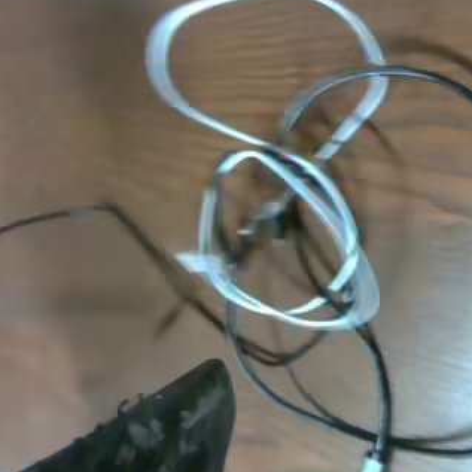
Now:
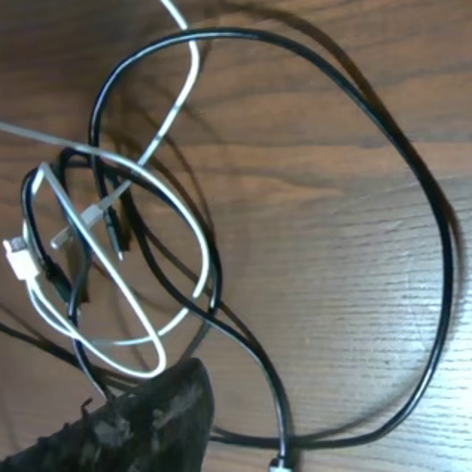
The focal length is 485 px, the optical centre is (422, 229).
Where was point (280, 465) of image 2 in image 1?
[374, 458]
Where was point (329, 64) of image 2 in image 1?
out of view
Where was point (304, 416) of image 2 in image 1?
[404, 419]
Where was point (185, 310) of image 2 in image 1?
[320, 300]
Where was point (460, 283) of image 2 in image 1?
out of view
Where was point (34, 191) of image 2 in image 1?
[227, 176]
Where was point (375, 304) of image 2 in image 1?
out of view
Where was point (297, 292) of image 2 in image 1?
[422, 304]
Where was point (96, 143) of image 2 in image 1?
[282, 145]
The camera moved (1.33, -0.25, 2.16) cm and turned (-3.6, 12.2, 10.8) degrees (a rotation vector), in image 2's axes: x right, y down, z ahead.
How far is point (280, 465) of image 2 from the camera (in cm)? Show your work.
Match in image 1: (374, 458)
Lens distortion: small
With the camera's turn undone = (374, 458) rotated by (3.6, -12.2, -10.8) degrees = (312, 444)
Disparity in x = 312 − 280 = 32 px
Pixels from centre = 312 − 422 = -110 px
Depth = (focal length × move right − pixels from centre × move ahead) / disparity = (485 × 1.33 − (-110) × 2.16) / 32 = (645.05 − (-237.6)) / 32 = 882.65 / 32 = 27.6 cm
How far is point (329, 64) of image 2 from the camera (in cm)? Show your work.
Match in image 1: out of view, so can't triangulate
Depth ≈ 21.5 cm
